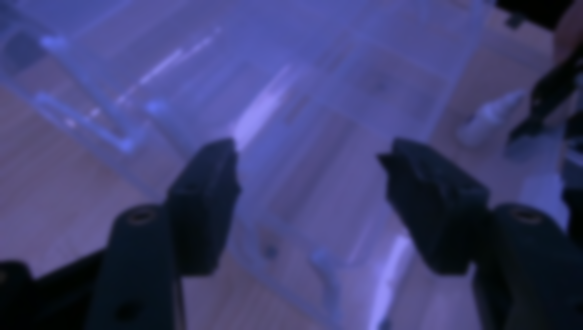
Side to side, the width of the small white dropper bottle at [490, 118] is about 3.0 cm.
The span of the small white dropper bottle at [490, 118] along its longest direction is 8.2 cm.
